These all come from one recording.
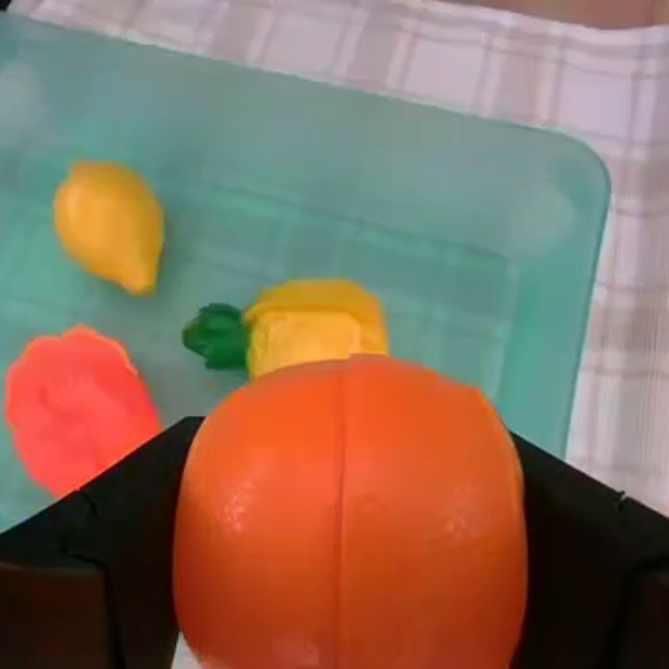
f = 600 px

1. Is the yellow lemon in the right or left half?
left
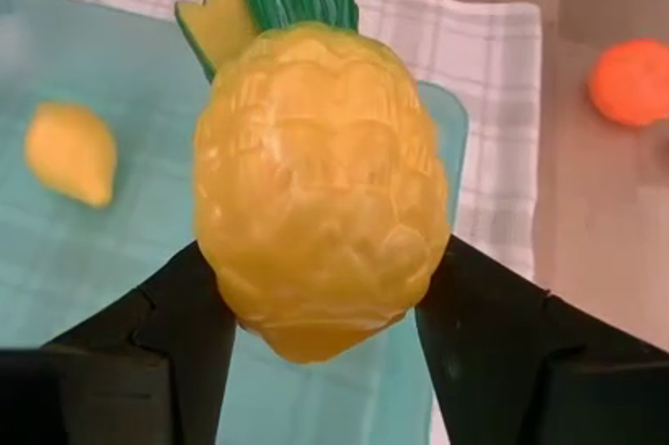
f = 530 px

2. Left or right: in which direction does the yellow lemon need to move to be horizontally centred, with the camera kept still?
right
